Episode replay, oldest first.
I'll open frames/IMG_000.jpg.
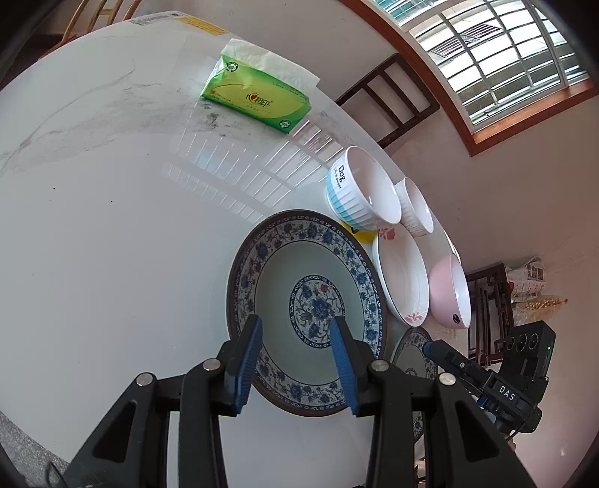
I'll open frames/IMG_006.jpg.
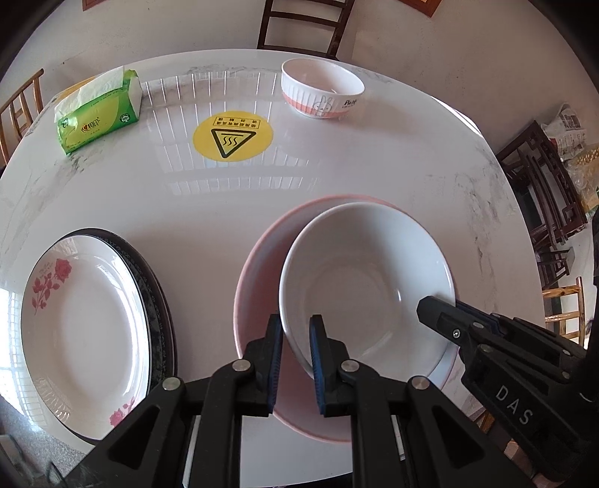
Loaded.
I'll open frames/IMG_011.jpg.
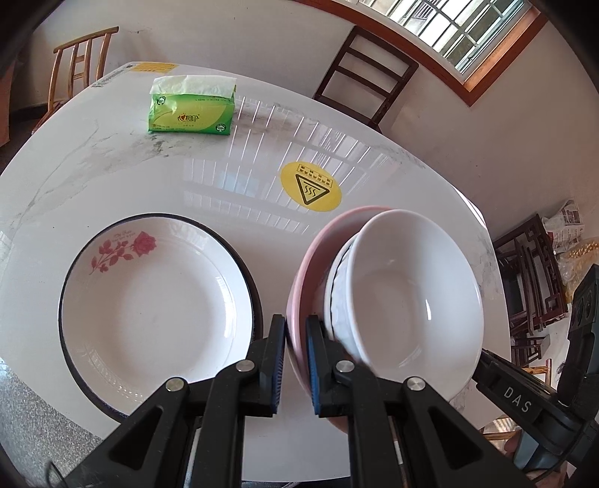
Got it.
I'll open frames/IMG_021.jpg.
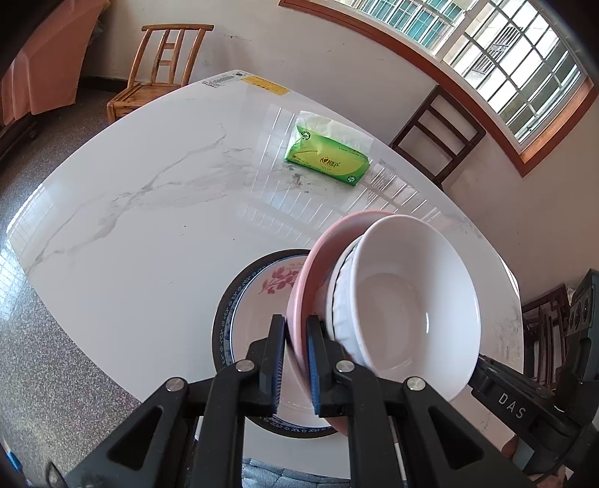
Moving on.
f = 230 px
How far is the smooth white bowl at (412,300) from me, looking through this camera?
0.156 meters
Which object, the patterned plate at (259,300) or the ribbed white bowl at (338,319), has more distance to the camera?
the patterned plate
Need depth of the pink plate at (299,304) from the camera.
0.108 meters
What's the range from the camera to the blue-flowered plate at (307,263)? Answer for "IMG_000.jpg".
0.231 meters
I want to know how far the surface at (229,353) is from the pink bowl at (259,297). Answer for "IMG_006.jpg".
0.075 meters
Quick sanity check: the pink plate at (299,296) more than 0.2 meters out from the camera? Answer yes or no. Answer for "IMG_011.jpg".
no
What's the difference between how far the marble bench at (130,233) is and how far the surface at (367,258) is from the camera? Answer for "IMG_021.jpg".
0.079 meters
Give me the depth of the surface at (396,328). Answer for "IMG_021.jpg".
0.148 meters
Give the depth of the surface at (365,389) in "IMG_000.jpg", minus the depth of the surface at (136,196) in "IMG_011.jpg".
-0.150 meters
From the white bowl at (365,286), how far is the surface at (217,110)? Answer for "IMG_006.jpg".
0.289 meters
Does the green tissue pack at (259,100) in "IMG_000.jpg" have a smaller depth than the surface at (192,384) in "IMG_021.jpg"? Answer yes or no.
no
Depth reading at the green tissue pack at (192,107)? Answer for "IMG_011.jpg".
0.248 meters
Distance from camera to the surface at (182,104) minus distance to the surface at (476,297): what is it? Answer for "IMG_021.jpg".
0.222 meters
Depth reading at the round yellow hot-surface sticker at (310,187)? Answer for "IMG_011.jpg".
0.327 meters
